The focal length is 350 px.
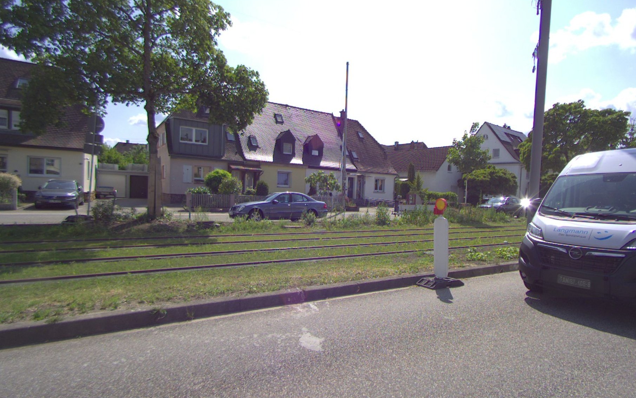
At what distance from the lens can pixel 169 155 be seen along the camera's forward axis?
84.7 feet

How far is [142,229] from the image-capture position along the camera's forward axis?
11.5 meters

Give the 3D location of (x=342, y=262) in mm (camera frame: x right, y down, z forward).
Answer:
(539, 1324, 7475)

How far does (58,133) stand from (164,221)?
53.6 feet

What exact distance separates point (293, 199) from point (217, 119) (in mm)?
4789

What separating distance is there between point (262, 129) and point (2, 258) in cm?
2612

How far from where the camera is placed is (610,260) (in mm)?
4897

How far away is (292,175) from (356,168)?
24.0ft

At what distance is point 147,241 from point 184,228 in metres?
2.61

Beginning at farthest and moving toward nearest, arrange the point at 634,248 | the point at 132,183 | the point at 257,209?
the point at 132,183 > the point at 257,209 > the point at 634,248

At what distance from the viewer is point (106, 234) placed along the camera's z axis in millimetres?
10595

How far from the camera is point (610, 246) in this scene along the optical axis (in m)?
4.92

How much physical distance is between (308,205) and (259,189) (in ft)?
25.6

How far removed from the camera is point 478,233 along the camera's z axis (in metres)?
14.1

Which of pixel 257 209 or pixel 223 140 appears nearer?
pixel 257 209

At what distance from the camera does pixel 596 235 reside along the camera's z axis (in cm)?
506

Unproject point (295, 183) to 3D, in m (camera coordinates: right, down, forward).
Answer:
(-2.01, -1.33, 31.70)

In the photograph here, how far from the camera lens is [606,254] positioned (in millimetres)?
4700

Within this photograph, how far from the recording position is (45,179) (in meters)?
22.4

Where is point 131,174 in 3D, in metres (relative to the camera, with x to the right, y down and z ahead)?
(-17.16, -2.14, 32.14)

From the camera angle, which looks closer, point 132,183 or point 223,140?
point 223,140

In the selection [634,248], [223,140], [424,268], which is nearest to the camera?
[634,248]

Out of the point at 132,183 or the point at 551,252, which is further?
the point at 132,183
